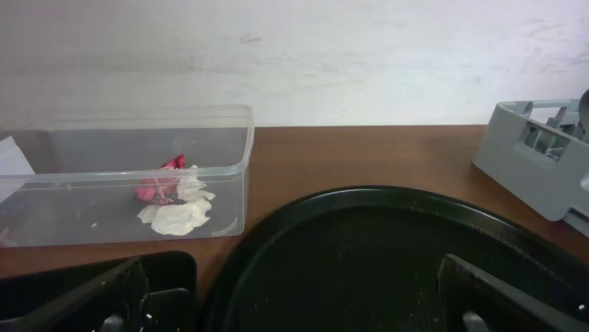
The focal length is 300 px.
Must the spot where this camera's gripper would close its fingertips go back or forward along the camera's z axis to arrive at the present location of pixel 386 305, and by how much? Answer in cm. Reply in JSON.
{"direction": "forward", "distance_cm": 17.2}

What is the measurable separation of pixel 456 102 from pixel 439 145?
13.1cm

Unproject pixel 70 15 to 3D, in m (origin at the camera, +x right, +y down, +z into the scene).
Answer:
(-0.376, -0.253, 0.495)

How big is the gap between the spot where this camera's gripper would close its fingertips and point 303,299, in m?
0.195

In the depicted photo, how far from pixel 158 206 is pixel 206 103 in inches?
13.09

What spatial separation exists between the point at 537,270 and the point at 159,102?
627 millimetres

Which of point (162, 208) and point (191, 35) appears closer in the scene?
point (162, 208)

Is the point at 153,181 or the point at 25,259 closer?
the point at 153,181

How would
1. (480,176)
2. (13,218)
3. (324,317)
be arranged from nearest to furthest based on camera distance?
(324,317), (13,218), (480,176)

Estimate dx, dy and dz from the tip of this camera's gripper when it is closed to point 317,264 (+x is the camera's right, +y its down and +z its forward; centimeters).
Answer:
(2.3, 6.5, 20.9)

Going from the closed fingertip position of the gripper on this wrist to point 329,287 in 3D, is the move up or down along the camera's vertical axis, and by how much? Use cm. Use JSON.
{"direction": "down", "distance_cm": 8.0}

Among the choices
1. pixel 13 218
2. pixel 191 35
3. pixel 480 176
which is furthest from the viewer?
pixel 191 35

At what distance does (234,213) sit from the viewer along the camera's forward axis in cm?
32.1

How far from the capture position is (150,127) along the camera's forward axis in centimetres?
44.4

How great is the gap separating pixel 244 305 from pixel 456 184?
1.159 feet

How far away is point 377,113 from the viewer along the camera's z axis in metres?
0.624

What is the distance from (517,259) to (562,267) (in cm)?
3.6

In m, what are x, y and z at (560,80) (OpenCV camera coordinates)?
(0.553, -0.179, 0.615)

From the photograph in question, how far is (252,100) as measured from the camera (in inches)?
23.33

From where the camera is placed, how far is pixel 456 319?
86mm

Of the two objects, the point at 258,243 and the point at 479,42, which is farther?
the point at 479,42

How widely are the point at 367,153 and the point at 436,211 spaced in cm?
17.9

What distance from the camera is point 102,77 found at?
54.9 cm

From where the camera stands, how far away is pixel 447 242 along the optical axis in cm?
33.7

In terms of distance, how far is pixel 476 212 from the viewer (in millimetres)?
357

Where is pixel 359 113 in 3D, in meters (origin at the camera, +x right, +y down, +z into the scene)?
(0.133, -0.109, 0.621)

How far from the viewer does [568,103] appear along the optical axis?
0.480 metres
